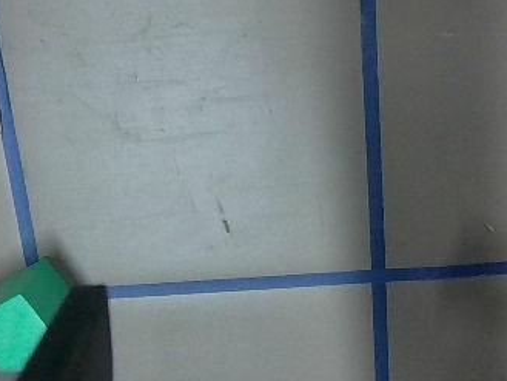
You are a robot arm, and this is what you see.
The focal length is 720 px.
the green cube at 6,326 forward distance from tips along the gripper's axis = 26.6 cm
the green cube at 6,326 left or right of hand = left
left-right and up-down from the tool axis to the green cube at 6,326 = left: 18.6 cm; down: 15.0 cm
